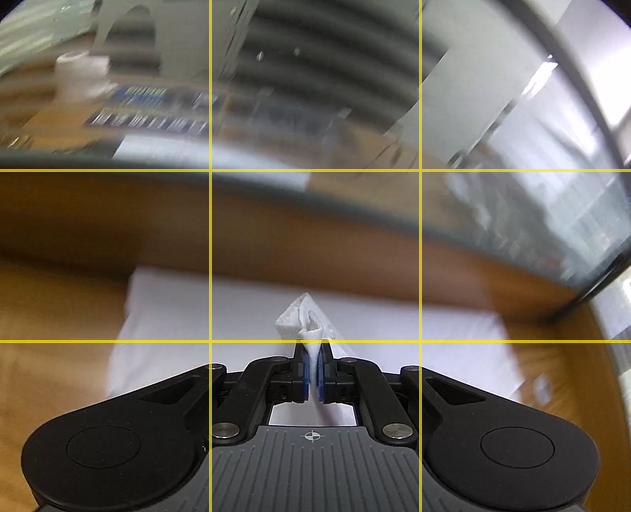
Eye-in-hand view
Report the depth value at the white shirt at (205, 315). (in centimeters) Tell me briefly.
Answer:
Its depth is about 24.9 cm.
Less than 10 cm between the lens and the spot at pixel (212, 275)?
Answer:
No
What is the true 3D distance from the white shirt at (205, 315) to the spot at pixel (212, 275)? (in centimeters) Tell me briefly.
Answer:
approx 4.6 cm
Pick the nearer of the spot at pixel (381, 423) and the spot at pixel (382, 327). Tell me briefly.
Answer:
Should be the spot at pixel (381, 423).
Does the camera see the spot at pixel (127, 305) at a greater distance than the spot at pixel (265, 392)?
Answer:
Yes
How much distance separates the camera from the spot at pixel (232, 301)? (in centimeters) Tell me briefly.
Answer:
Roughly 26.9 cm from the viewpoint.
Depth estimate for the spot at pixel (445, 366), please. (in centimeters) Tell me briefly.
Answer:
About 32.7 cm from the camera.
